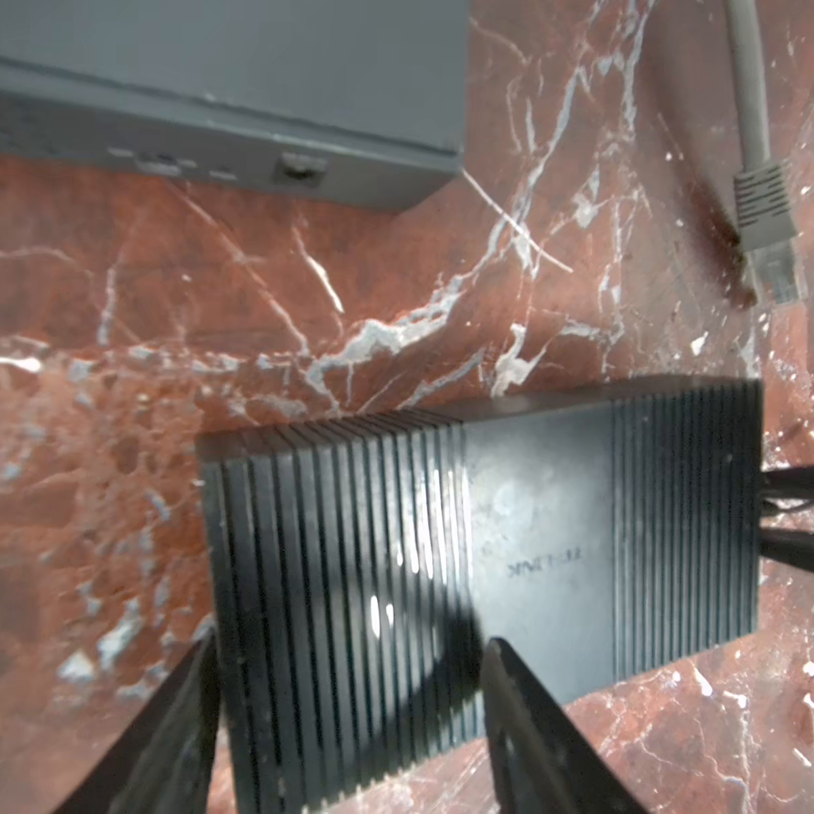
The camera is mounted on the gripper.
1. If horizontal pixel positions are counted from the image's left edge, is the connector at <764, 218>'s value larger or smaller than the gripper's?
larger
2. To put the connector at the image centre by turning the camera, should the camera turn right or left?
right
3. If you covered the half of the photo that does show the part of the black ribbed switch box at <552, 521>, which half would stay visible, right or left?
left
